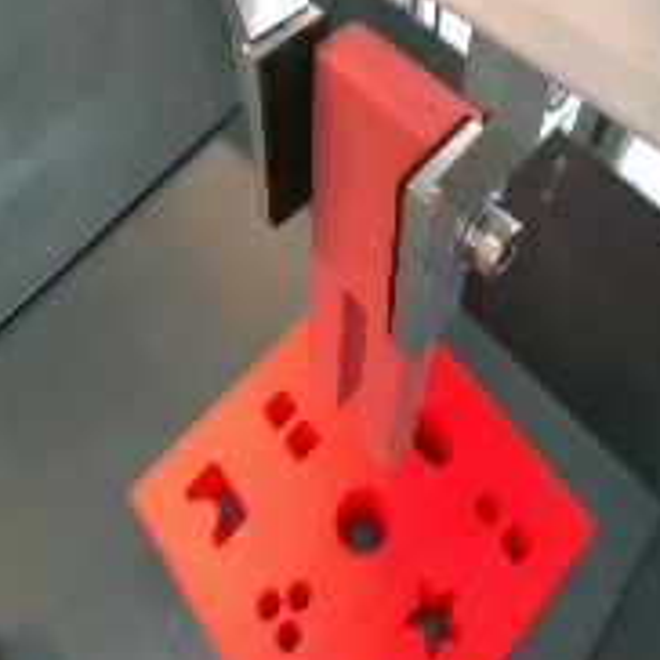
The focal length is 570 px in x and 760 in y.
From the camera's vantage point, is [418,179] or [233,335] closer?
[418,179]

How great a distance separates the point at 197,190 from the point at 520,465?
1.178 ft

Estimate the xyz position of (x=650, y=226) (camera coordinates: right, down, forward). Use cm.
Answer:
(20.9, -5.0, 36.9)

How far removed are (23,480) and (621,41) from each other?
490 millimetres

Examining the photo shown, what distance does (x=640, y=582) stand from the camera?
1.336ft

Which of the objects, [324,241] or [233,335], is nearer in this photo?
[324,241]

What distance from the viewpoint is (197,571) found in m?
0.373

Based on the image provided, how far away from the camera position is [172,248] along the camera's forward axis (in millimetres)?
537

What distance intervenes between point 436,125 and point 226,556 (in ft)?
1.016

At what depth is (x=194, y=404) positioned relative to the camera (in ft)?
1.558

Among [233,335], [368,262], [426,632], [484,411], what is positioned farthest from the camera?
[233,335]

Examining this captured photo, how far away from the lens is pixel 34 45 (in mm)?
508

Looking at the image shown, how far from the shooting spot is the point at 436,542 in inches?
14.93

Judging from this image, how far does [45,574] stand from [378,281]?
388 millimetres

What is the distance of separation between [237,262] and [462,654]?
1.044 ft

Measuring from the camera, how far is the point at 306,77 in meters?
0.140

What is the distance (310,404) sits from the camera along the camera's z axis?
1.375 feet

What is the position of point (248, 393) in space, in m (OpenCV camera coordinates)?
(-0.061, 0.036, 0.424)

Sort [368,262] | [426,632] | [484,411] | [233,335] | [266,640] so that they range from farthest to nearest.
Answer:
[233,335] → [484,411] → [426,632] → [266,640] → [368,262]

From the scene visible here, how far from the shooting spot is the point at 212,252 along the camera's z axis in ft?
1.755

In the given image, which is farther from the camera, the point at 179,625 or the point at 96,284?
the point at 96,284

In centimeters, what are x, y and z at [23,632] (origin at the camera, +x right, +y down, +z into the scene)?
(-22.6, 16.7, 40.5)

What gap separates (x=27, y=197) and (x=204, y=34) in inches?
8.36
